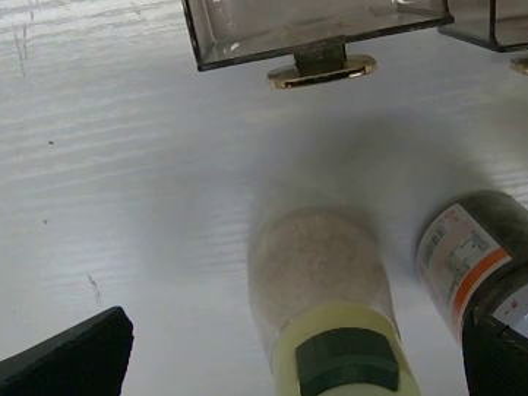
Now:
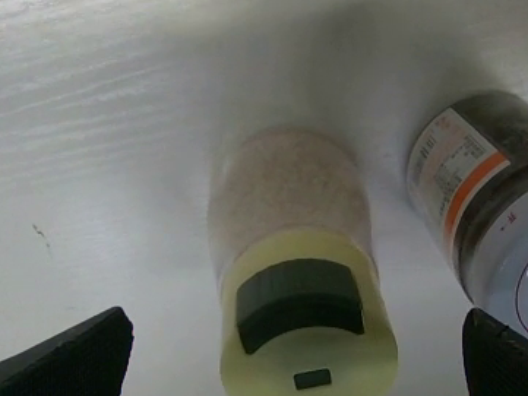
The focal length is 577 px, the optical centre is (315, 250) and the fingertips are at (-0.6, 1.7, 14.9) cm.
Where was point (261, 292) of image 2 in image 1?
[317, 353]
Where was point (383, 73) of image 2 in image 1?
[404, 171]
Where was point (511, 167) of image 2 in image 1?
[512, 262]
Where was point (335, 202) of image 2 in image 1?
[358, 275]
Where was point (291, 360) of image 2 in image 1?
out of view
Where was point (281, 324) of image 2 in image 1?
[332, 379]
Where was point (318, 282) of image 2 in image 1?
[363, 347]
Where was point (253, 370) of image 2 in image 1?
out of view
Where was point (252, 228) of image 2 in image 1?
[287, 293]
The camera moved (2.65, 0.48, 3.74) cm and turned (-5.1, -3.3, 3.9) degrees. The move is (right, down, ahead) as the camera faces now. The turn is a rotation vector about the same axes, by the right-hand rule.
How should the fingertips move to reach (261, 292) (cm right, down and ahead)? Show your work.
Same point in image 1: (317, 353)
Lens distortion: small
Without the rotation = (317, 353) rotated by (5.1, 3.3, -3.9) degrees = (355, 299)
Shift in x = 355 - 261 = 94 px
Pixels from centre = 355 - 315 = 40 px
Depth = (focal length * move right - pixels from centre * move ahead) / shift = (577 * 2.65 - 40 * 3.74) / 94 = (1529.05 - 149.6) / 94 = 1379.45 / 94 = 14.7 cm
Right of the camera = (x - centre x) * depth / focal length = (261 - 315) * 14.7 / 577 = -1.4 cm
Down from the camera = (y - centre y) * depth / focal length = (292 - 250) * 14.7 / 577 = 1.1 cm
Offset = (right, down, depth) - fingertips = (-1.4, 1.1, 14.7) - (-0.6, 1.7, 14.9) = (-0.8, -0.6, -0.2) cm
Would the fingertips close on that exact spot? yes
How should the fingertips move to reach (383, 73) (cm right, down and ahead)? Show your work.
Same point in image 1: (404, 171)
Lens distortion: small
Without the rotation = (404, 171) rotated by (5.1, 3.3, -3.9) degrees = (433, 110)
Shift in x = 433 - 383 = 50 px
Pixels from centre = 433 - 315 = 118 px
Depth = (focal length * move right - pixels from centre * move ahead) / shift = (577 * 2.65 - 118 * 3.74) / 50 = (1529.05 - 441.32) / 50 = 1087.73 / 50 = 21.8 cm
Right of the camera = (x - centre x) * depth / focal length = (383 - 315) * 21.8 / 577 = 2.6 cm
Down from the camera = (y - centre y) * depth / focal length = (73 - 250) * 21.8 / 577 = -6.7 cm
Offset = (right, down, depth) - fingertips = (2.6, -6.7, 21.8) - (-0.6, 1.7, 14.9) = (3.2, -8.4, 6.9) cm
Would the fingertips close on that exact spot? no
